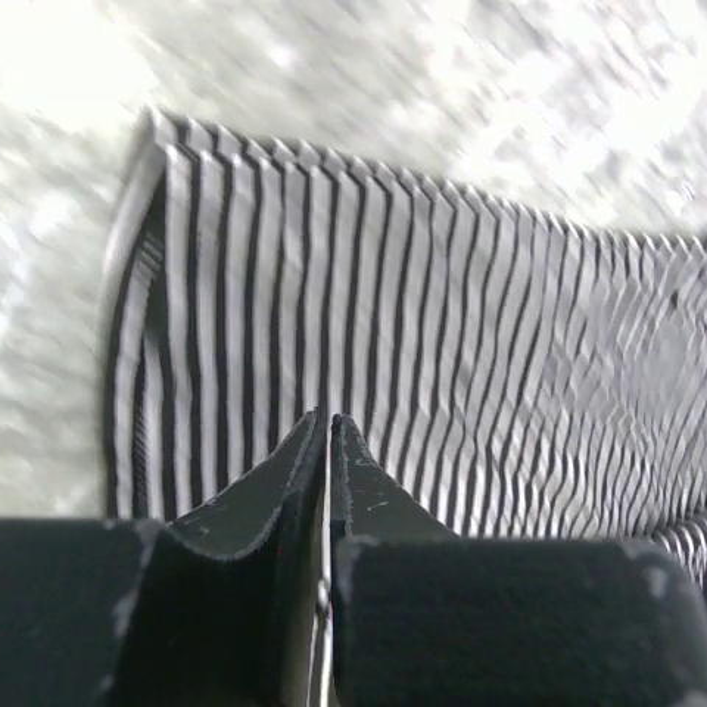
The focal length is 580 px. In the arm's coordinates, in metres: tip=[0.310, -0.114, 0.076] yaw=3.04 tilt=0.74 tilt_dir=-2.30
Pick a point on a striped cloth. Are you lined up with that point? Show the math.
Striped cloth: at (551, 376)
Spot straight below the gripper: (249, 356)
Gap right in the picture ≈ 0.147 m
Gap up in the picture ≈ -0.028 m
Picture right, in the arm's axes = (cos(yaw), sin(yaw)) = (cos(3.04), sin(3.04)) = (-0.995, 0.101)
Picture up, in the arm's axes = (-sin(yaw), cos(yaw)) = (-0.101, -0.995)
Move = gap right × picture right + gap up × picture up = 0.147 × (-0.995, 0.101) + (-0.028) × (-0.101, -0.995) = (-0.143, 0.043) m
New position = tip + move = (0.310, -0.114) + (-0.143, 0.043) = (0.167, -0.071) m
Distance to move = √((-0.143)² + 0.043²) = 0.149 m
Lined up (within 0.02 m)? 0.149 ≥ 0.02, so no
